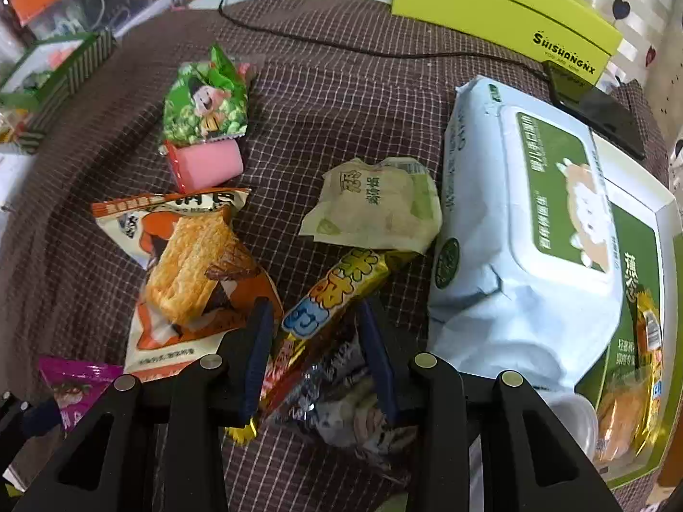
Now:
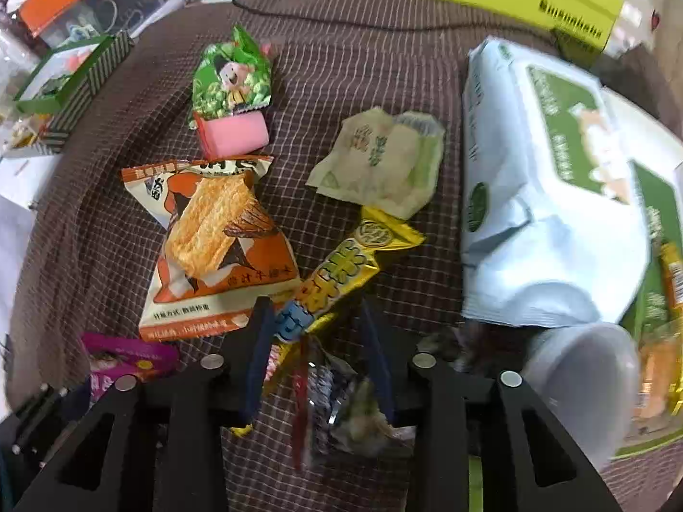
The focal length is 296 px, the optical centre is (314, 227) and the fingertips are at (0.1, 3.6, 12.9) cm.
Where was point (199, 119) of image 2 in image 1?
[170, 145]
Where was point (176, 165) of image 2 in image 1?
[150, 199]
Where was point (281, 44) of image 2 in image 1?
[261, 63]
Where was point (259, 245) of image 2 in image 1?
[242, 287]
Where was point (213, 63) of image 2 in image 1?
[188, 84]
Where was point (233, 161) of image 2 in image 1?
[210, 195]
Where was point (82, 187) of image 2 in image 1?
[51, 199]
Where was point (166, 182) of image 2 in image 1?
[140, 221]
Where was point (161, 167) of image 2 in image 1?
[133, 201]
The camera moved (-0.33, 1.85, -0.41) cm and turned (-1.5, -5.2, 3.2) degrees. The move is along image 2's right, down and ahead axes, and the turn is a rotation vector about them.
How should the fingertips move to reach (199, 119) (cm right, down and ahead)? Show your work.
Same point in image 1: (170, 145)
Lens distortion: too large to triangulate
Depth ≈ 16.0 cm
Right of the camera ≈ -6.9 cm
Down from the camera ≈ -6.5 cm
Offset = (right, down, depth) - fingertips = (-6.9, -6.5, 16.0) - (0.1, 3.6, 12.9) = (-7.0, -10.1, 3.1) cm
Between the fingers? no
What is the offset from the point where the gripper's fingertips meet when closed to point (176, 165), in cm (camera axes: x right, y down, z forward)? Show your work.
Same point in image 1: (150, 199)
Lens distortion: too large to triangulate
Depth ≈ 14.0 cm
Right of the camera ≈ -7.2 cm
Down from the camera ≈ -3.2 cm
Offset = (right, down, depth) - fingertips = (-7.2, -3.2, 14.0) - (0.1, 3.6, 12.9) = (-7.3, -6.8, 1.1) cm
Between the fingers? no
